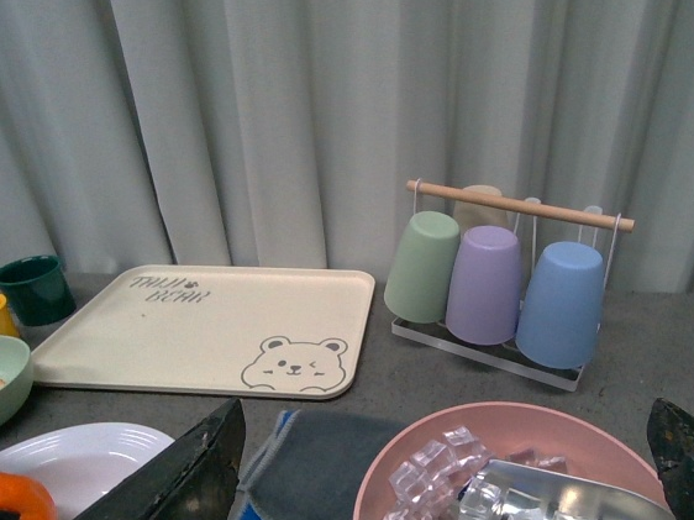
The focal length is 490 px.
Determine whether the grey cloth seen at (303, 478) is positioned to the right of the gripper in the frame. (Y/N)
N
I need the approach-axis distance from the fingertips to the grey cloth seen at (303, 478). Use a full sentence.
The forward distance from the fingertips along the gripper's pointing direction to the grey cloth seen at (303, 478) is 21 cm.
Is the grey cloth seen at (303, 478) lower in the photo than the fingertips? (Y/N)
Y.
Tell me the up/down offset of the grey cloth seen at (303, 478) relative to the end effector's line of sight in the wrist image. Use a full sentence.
In the gripper frame, the vertical correction needed to align with the grey cloth seen at (303, 478) is 27 cm down.
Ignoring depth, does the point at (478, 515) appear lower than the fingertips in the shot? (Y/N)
Y.
